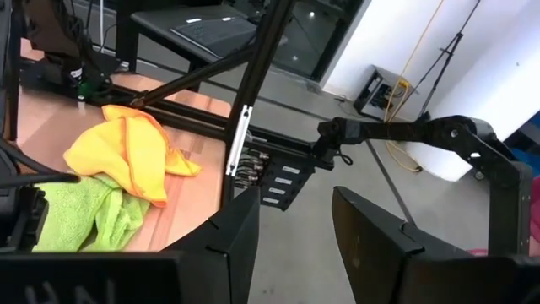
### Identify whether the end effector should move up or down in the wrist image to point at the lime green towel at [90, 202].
Down from the camera's view.

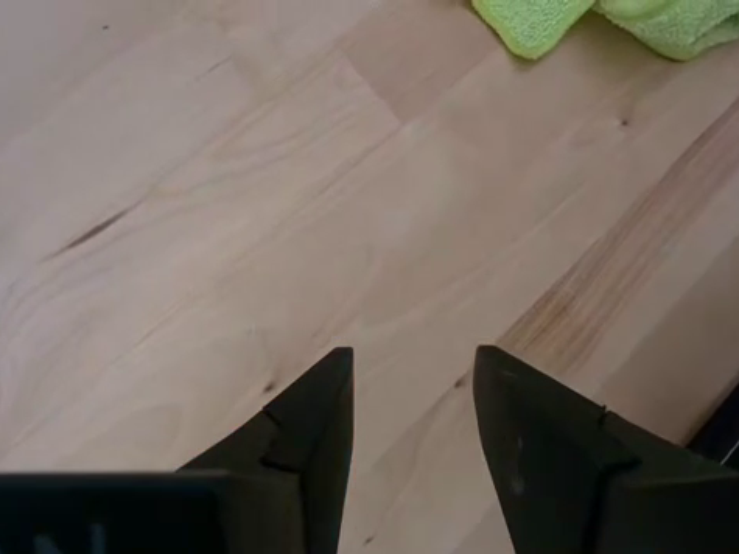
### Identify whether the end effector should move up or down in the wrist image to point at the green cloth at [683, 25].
Up from the camera's view.

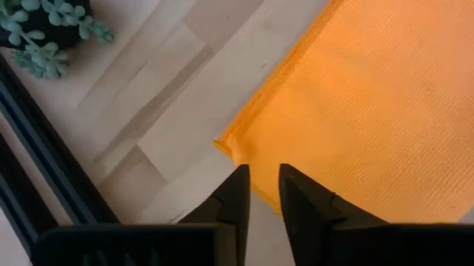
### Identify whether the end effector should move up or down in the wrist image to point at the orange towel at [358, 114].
Up from the camera's view.

